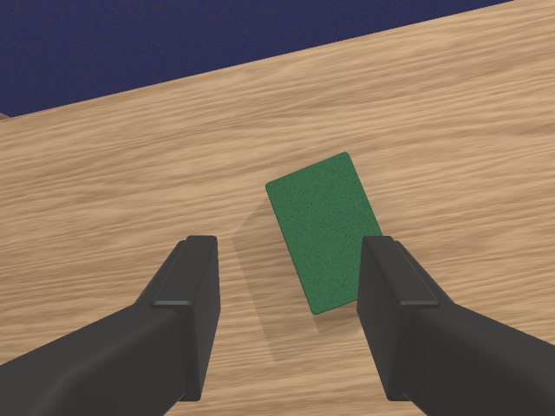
Does the spot at x=318, y=318 or the spot at x=80, y=3 sit farther from the camera?
Options: the spot at x=80, y=3 | the spot at x=318, y=318
the spot at x=80, y=3

What distance is the sponge seen at x=324, y=228 from the camera at?
Options: 9.3 centimeters | 16.9 centimeters | 30.9 centimeters
30.9 centimeters

Is the spot at x=200, y=40 nearer the camera than the spot at x=327, y=99 is?
Options: No | Yes
No

Which has the larger depth value, the spot at x=16, y=133 or the spot at x=225, y=320?
Options: the spot at x=225, y=320 | the spot at x=16, y=133
the spot at x=16, y=133

What distance is the spot at x=106, y=225 from the camera at?
Options: 133.5 centimeters | 19.8 centimeters | 37.5 centimeters | 70.7 centimeters
37.5 centimeters

If I drew a straight line from the spot at x=318, y=318 to the sponge seen at x=324, y=228, how long would it be?
Options: 8.1 centimeters | 3.6 centimeters | 5.4 centimeters
8.1 centimeters

